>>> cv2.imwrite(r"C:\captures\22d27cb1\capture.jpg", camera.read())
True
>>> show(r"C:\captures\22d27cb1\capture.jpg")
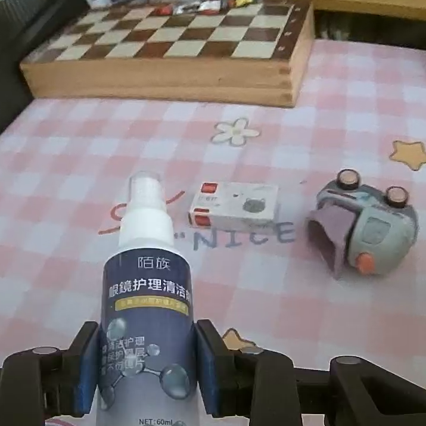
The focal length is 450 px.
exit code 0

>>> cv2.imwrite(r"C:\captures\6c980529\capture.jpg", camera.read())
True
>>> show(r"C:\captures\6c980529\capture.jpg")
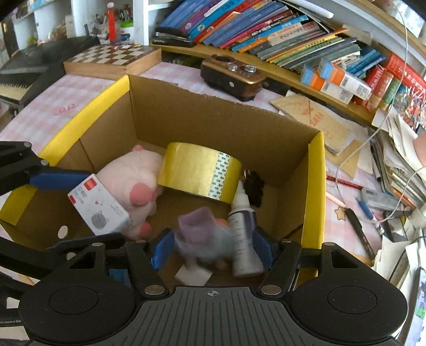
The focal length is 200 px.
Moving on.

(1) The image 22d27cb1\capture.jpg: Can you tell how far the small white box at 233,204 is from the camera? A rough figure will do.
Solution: The camera depth at the small white box at 233,204 is 275 mm.
